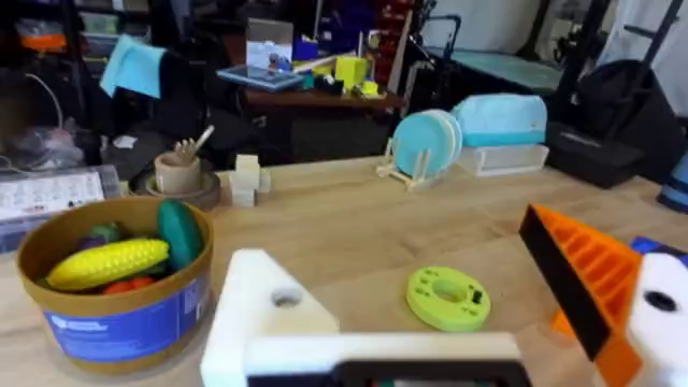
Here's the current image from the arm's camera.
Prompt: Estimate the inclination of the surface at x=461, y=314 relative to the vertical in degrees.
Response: 83°

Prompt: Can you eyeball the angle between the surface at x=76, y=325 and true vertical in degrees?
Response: 7°

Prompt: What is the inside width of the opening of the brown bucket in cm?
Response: 13.4 cm

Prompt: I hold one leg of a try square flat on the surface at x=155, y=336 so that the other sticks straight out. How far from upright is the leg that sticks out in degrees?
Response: 84°

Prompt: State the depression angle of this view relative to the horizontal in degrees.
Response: 26°

